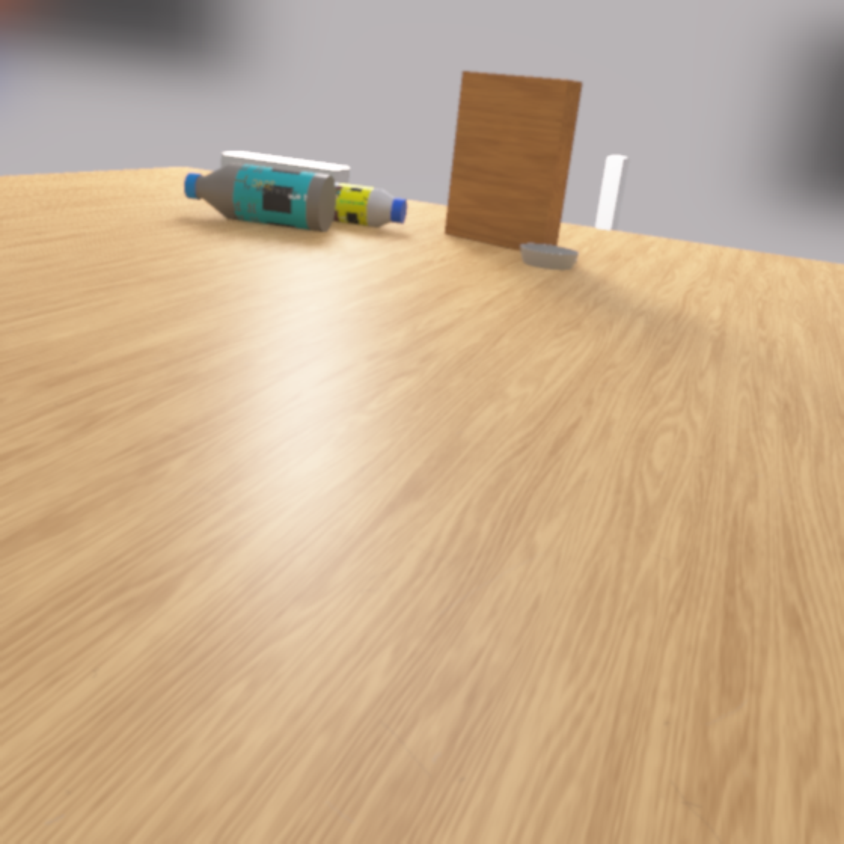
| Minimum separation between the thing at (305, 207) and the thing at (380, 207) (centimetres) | 4 |
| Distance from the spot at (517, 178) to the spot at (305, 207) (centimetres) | 24 |
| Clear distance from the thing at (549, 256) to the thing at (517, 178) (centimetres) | 3 |
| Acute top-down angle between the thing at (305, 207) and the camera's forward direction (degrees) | 80 |
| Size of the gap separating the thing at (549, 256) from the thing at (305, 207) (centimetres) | 22 |
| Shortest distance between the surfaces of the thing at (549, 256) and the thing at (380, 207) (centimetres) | 18 |
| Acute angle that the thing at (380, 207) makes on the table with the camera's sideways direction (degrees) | 14 |
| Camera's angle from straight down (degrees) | 70 |
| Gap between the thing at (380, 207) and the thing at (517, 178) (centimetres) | 5 |
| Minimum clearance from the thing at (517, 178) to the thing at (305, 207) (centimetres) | 14 |
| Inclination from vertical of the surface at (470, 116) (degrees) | 0 |
